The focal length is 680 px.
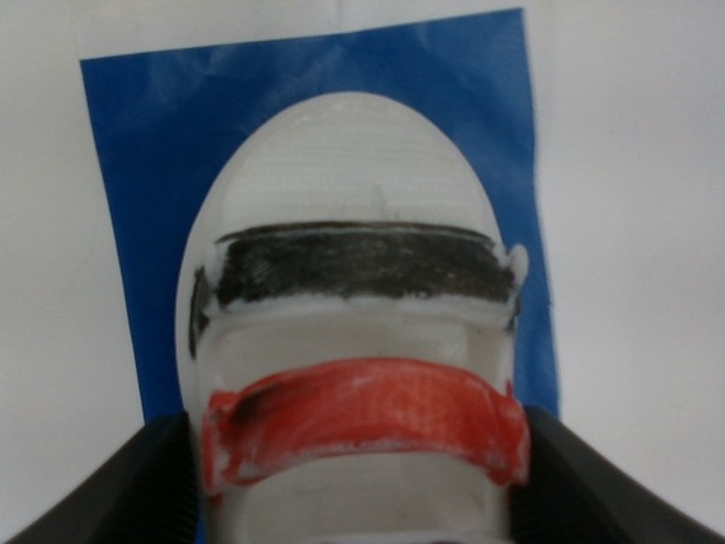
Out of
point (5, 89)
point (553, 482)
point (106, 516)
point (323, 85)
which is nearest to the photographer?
point (106, 516)

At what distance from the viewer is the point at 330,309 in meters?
0.09

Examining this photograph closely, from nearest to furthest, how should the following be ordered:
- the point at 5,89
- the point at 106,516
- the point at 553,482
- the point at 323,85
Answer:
the point at 106,516 → the point at 553,482 → the point at 5,89 → the point at 323,85

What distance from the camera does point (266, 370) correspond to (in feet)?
0.31

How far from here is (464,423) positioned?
3.46 inches

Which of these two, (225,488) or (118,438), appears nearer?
(225,488)

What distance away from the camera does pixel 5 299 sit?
0.19 metres

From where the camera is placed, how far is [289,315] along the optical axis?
90mm

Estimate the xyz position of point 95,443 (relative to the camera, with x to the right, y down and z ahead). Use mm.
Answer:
(-77, 50, 197)

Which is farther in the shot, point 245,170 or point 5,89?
point 5,89

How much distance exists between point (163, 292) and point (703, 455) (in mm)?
166

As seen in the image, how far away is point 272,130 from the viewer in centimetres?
10.7

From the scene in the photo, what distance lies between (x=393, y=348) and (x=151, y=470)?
0.120ft

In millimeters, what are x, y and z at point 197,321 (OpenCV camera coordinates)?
(-23, 7, 92)

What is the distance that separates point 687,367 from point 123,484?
0.564 ft

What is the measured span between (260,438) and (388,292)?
25mm

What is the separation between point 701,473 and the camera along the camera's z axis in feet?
0.68

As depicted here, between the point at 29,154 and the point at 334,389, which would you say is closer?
the point at 334,389

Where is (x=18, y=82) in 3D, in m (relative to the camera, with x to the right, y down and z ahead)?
(-0.091, -0.050, 0.179)

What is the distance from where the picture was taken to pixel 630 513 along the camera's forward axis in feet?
0.27

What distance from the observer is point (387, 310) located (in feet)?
0.30
